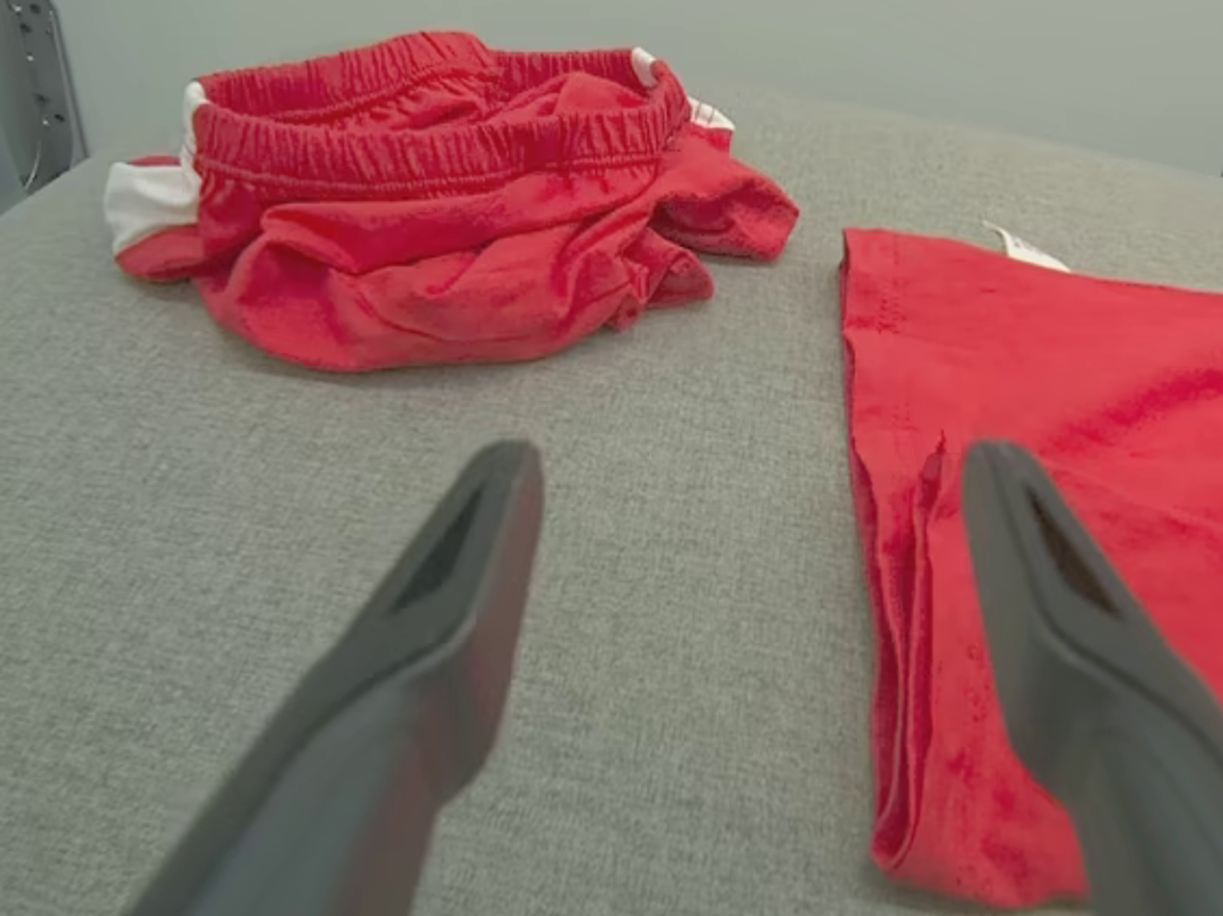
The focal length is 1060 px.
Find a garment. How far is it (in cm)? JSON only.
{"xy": [434, 200], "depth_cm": 29.5}
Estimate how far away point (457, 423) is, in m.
0.285
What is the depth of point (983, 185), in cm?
45.5
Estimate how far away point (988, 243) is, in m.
0.402
